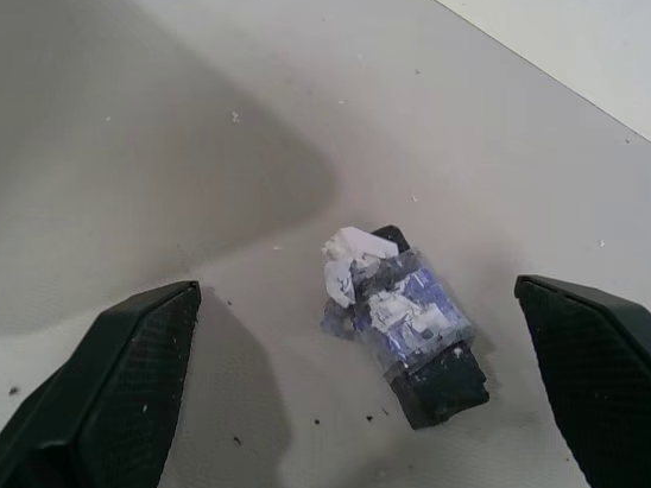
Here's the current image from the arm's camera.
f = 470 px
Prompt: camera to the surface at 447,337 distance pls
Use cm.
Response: 9.2 centimetres

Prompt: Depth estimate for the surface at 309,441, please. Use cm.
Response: 9.2 centimetres

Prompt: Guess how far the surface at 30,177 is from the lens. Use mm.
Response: 108 millimetres

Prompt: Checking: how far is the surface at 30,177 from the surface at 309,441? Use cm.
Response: 8.6 centimetres

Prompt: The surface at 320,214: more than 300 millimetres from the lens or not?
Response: Nope

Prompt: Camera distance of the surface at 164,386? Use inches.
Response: 3.0 inches

